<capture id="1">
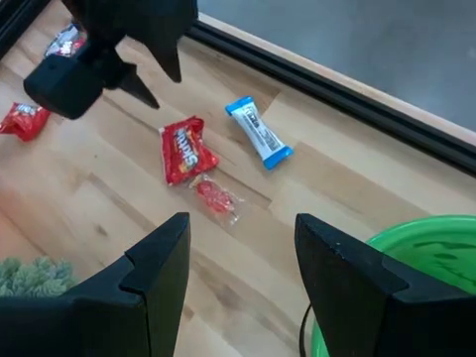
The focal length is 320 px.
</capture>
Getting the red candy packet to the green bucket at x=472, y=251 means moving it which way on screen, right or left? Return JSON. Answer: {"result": "right"}
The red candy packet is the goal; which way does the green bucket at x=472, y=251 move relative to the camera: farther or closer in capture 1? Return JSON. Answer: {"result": "farther"}
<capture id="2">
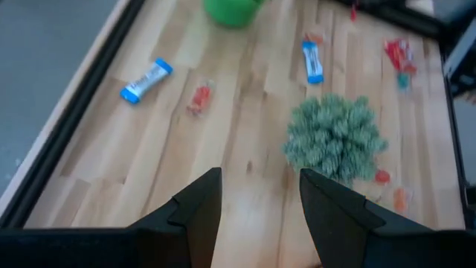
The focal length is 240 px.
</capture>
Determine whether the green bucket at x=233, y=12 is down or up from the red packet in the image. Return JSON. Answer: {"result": "up"}
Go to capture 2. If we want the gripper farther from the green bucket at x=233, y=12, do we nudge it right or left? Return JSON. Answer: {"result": "right"}
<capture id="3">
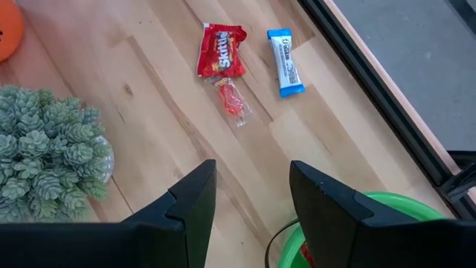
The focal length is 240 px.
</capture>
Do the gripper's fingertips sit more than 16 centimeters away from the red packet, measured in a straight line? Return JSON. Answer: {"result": true}
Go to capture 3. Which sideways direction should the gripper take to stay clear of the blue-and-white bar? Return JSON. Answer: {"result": "left"}
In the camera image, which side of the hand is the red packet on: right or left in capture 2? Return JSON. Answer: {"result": "left"}
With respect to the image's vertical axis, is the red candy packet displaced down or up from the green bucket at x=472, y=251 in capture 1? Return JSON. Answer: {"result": "up"}
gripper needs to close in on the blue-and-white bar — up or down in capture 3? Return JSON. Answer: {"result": "up"}
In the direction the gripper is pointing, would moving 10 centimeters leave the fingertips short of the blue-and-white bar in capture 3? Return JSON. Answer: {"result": true}
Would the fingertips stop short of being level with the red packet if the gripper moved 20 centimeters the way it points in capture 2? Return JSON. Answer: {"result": true}
